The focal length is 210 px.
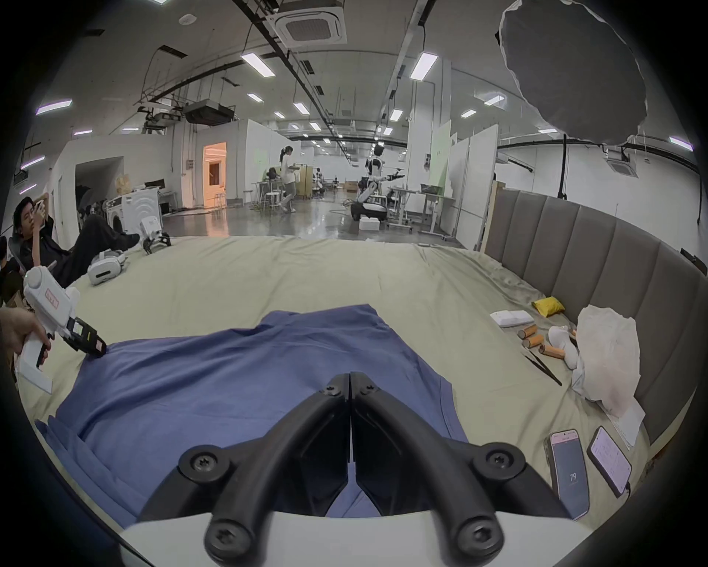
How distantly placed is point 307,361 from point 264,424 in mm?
118

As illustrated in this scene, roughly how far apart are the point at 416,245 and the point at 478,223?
1961 mm

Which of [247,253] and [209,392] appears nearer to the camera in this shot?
[209,392]

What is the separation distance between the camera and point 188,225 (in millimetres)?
3680

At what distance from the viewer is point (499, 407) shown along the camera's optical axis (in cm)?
22.8

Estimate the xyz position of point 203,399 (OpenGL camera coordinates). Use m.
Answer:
(-0.204, -0.157, -0.208)

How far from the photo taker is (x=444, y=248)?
3.070ft

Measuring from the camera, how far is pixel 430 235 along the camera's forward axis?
350.8cm

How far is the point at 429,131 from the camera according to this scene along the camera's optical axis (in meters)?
4.483

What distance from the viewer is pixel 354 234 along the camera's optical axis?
314.7 cm

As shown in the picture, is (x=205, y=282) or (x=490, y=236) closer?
(x=205, y=282)

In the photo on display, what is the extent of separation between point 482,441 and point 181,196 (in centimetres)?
824.5

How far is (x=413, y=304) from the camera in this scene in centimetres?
47.9

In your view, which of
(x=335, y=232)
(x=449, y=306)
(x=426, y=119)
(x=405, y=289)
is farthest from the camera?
(x=426, y=119)

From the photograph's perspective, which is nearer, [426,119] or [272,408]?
[272,408]

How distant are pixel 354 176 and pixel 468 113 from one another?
4486 millimetres

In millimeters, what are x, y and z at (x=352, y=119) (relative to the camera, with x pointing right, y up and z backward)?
(-51, 5624, -5732)

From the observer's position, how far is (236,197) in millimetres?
5831

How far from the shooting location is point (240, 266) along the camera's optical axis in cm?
59.8

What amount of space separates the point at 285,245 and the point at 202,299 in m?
0.448

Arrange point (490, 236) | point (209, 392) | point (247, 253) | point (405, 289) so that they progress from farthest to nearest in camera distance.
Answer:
point (490, 236) → point (247, 253) → point (405, 289) → point (209, 392)

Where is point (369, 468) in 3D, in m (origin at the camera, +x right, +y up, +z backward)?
(0.007, -0.086, -0.073)

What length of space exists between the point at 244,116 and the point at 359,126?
4.004 metres
